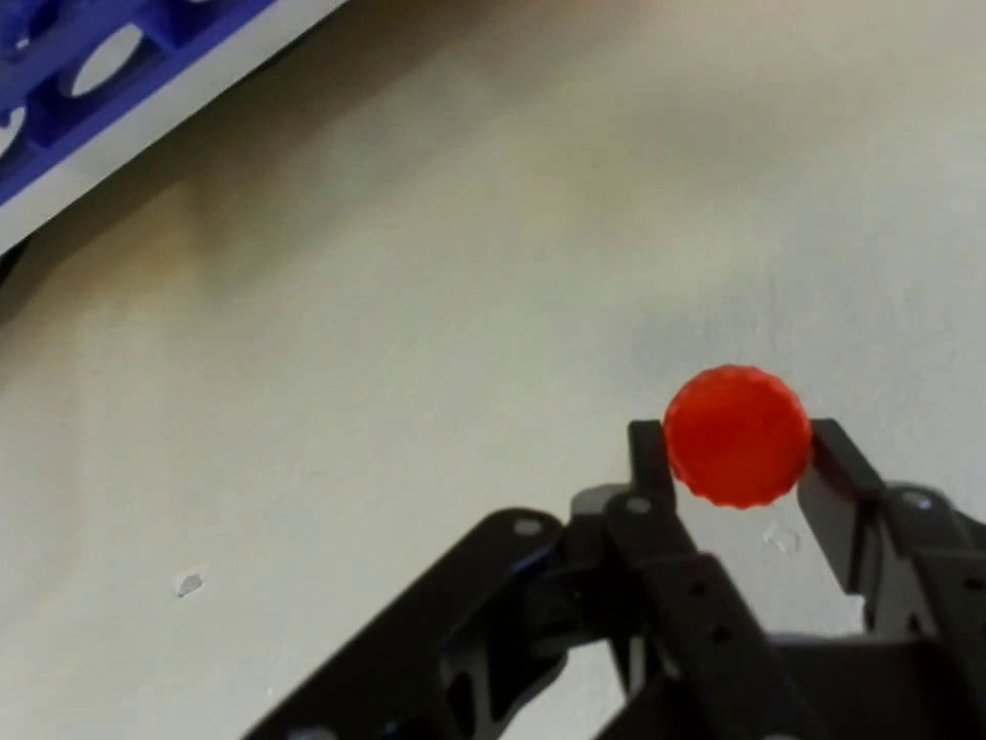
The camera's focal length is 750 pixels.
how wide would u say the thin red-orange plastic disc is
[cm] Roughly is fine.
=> 3
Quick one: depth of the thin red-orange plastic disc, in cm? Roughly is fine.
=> 16
